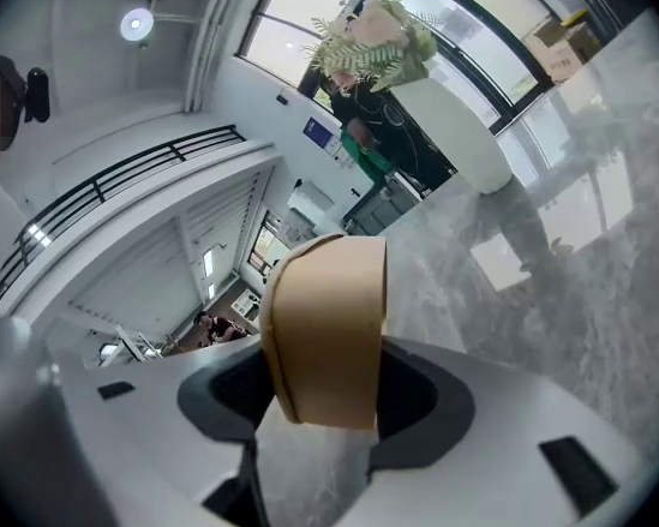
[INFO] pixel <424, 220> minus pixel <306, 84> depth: -5.5 feet
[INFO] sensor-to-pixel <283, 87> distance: 6.5 feet
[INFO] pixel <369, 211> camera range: 7.8 feet
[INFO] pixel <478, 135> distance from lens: 0.5 feet
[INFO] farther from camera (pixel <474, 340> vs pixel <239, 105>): Pixel <239, 105>
